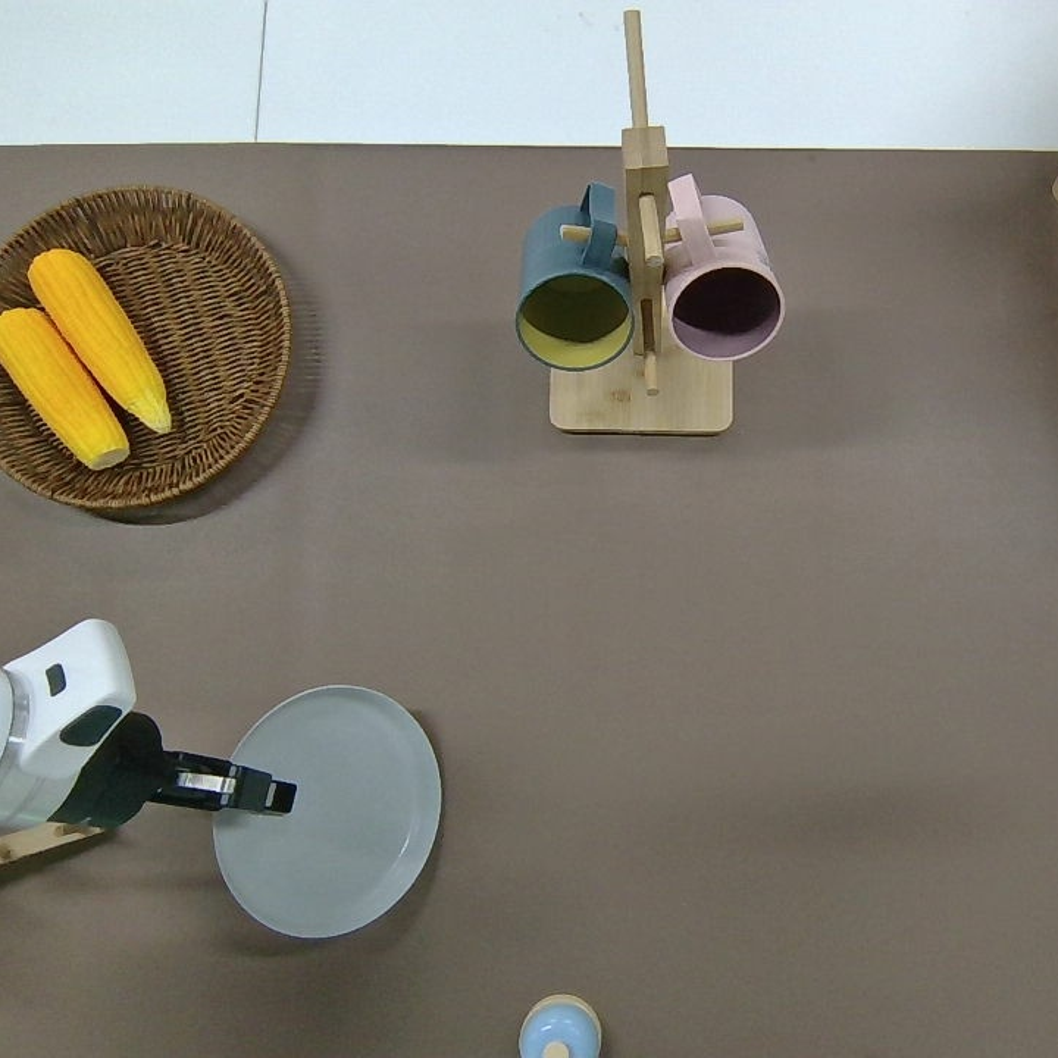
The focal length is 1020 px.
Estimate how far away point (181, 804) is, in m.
0.675
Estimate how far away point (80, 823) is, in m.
0.622
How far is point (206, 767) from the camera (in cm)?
67.2
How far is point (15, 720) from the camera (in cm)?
56.5
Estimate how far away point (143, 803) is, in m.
0.637
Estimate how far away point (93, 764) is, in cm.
60.9
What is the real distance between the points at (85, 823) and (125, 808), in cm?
2.3
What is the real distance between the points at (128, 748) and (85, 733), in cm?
5.1
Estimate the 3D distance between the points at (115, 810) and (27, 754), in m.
0.080
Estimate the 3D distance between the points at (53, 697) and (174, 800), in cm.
12.5
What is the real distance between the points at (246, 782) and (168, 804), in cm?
5.1
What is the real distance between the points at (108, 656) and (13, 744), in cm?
6.4
